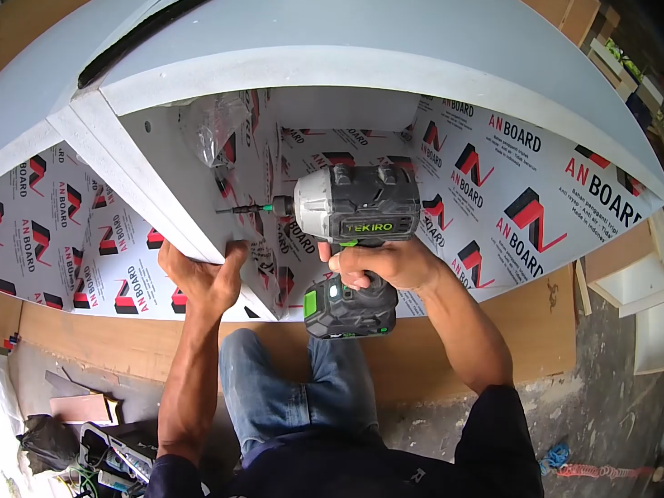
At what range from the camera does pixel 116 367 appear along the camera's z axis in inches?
26.64

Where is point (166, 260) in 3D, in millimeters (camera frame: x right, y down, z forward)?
(-162, 10, 241)

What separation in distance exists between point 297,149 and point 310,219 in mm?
803

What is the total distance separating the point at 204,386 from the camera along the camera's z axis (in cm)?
30.3

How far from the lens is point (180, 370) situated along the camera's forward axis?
29.1 centimetres

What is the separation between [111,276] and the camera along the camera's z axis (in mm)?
727

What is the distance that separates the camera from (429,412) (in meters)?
0.77

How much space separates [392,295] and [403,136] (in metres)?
0.86

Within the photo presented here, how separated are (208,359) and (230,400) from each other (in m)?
0.32

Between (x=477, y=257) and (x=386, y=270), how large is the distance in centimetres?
48.0

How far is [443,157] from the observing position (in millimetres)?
759

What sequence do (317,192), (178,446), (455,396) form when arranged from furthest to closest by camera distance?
(455,396), (178,446), (317,192)

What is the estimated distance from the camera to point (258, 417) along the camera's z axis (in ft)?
1.64

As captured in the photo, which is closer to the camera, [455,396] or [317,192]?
[317,192]

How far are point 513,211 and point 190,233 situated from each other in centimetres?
55.5

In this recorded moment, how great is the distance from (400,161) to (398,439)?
930mm

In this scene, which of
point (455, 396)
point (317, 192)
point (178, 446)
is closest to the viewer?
point (317, 192)

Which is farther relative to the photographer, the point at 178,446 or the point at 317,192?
the point at 178,446

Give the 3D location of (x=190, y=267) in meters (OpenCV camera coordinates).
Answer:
(-0.136, 0.017, 0.246)

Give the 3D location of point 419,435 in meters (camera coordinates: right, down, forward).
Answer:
(0.310, 0.596, 0.738)

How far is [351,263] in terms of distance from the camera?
0.25 meters

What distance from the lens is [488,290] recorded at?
0.57 meters
